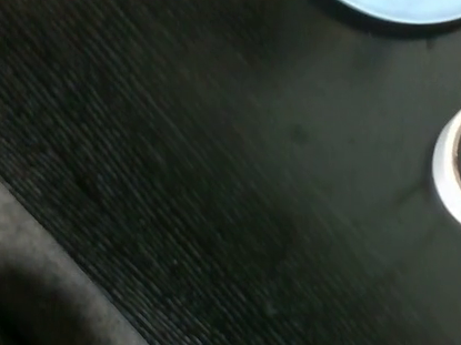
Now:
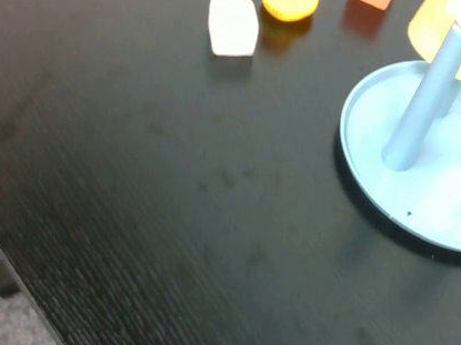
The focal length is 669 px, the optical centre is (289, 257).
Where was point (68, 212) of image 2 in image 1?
out of view
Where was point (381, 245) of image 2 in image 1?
[314, 26]
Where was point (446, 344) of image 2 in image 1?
[382, 131]
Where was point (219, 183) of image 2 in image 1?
out of view
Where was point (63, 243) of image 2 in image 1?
out of view
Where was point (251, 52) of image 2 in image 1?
out of view
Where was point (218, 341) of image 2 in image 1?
[149, 152]
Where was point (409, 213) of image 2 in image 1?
out of view
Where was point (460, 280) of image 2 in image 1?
[398, 57]
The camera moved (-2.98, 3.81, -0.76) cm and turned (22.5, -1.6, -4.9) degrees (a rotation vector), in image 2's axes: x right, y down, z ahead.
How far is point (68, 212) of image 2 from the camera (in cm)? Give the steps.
Same point in image 1: out of view, so can't triangulate
Depth by eye ≈ 42.5 cm
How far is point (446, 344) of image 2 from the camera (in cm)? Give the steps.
Same point in image 1: (382, 131)
Lens distortion: small
Without the rotation = (382, 131) rotated by (-22.5, 1.6, 4.9) degrees = (401, 406)
Shift in y = 406 − 344 = 62 px
Pixels from centre = 406 − 257 = 149 px
Depth = (focal length × move down − pixels from centre × move ahead) ÷ shift = (669 × 3.81 − 149 × (-0.76)) ÷ 62 = (2548.89 − (-113.24)) ÷ 62 = 2662.13 ÷ 62 = 42.9 cm
